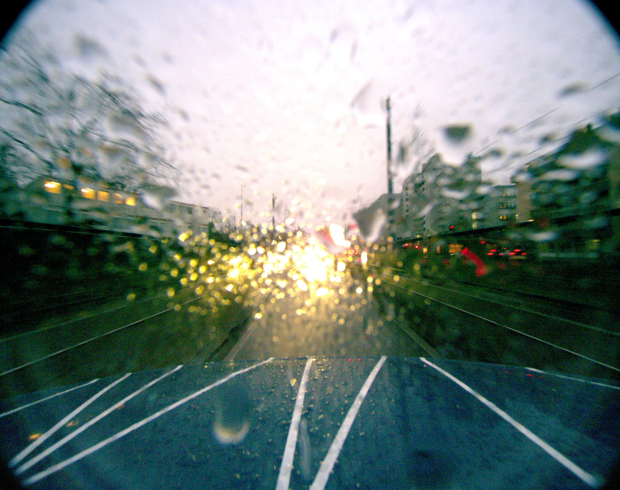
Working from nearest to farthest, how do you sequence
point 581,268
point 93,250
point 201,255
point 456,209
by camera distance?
1. point 201,255
2. point 93,250
3. point 581,268
4. point 456,209

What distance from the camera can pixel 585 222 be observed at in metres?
29.5

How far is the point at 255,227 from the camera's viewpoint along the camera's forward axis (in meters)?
56.4

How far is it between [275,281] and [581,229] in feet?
142

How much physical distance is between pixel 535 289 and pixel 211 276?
31.4 ft

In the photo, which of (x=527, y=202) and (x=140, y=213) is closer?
(x=140, y=213)

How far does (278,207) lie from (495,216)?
79.0 meters

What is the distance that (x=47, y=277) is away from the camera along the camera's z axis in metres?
9.12

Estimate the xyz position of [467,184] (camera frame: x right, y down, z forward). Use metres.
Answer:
(55.69, -22.41, 77.30)

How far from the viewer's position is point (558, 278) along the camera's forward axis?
28.5 feet

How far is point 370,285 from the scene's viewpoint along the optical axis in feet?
28.9

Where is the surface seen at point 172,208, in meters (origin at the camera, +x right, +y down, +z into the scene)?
(-19.26, -5.34, 30.24)

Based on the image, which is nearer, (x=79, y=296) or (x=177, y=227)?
(x=79, y=296)

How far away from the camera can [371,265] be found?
387 inches

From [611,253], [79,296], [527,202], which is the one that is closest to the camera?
[79,296]

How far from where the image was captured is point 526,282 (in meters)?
7.85

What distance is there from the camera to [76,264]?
33.6 ft

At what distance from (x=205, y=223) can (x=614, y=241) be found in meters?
54.3

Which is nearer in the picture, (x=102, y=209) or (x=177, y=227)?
(x=102, y=209)

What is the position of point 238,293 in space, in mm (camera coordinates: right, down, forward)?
(-2448, 1543, 7307)

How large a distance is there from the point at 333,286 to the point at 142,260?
13015mm

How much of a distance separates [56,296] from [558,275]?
19.7 metres

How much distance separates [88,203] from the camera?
22674 mm
